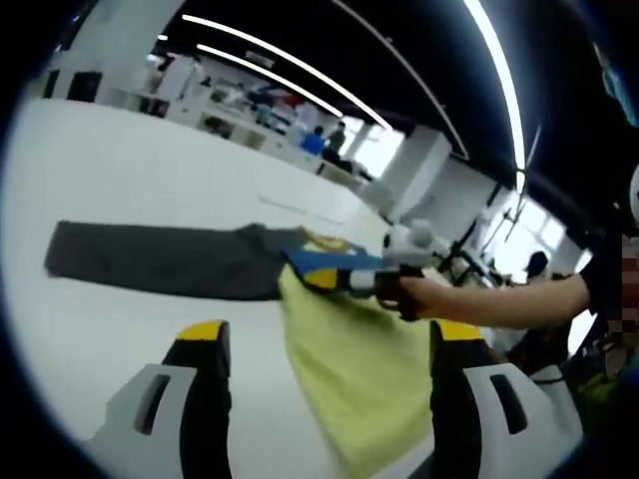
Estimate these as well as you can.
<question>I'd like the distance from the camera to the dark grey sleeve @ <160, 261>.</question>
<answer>The dark grey sleeve @ <160, 261> sits about 18.1 cm away.</answer>
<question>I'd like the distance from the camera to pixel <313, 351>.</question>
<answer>Pixel <313, 351> sits about 20.0 cm away.</answer>
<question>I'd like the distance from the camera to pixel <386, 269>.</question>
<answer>Pixel <386, 269> sits about 28.3 cm away.</answer>
